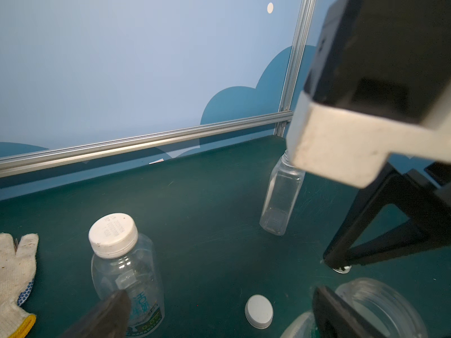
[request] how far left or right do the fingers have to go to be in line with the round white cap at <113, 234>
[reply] left 9.2cm
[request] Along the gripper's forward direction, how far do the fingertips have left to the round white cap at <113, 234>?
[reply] ~6.4cm
